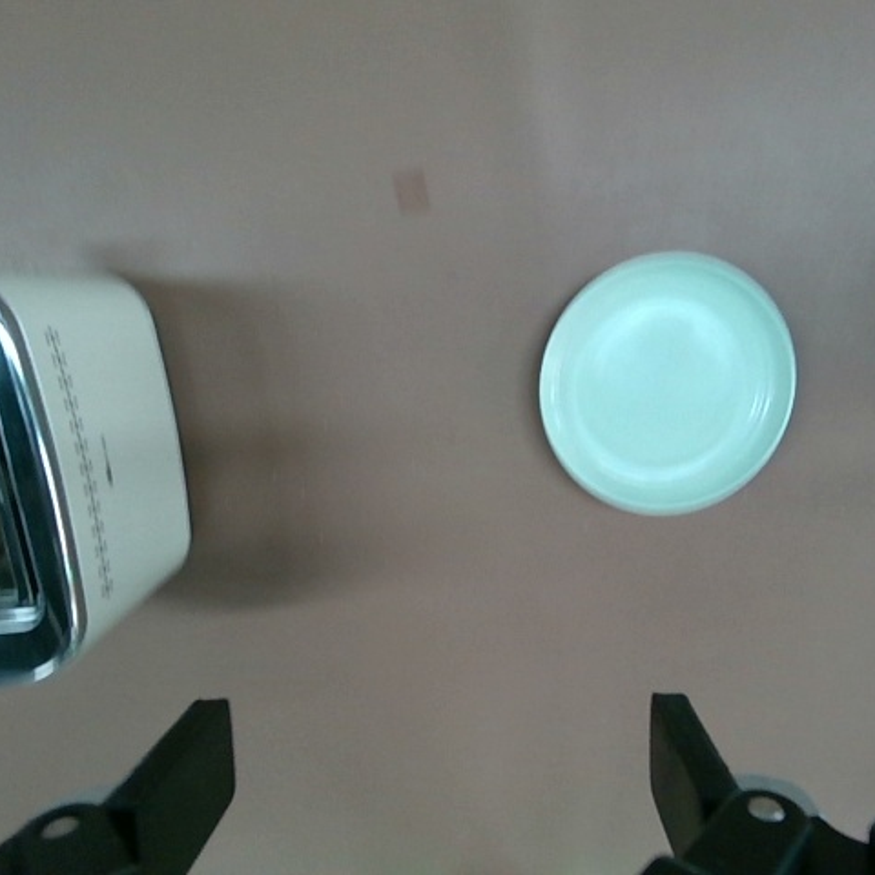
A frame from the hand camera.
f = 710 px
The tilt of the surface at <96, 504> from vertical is 3°.
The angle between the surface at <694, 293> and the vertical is 74°.
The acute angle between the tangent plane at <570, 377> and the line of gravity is 76°.
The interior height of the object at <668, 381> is 12 millimetres.
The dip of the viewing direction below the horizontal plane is 78°.
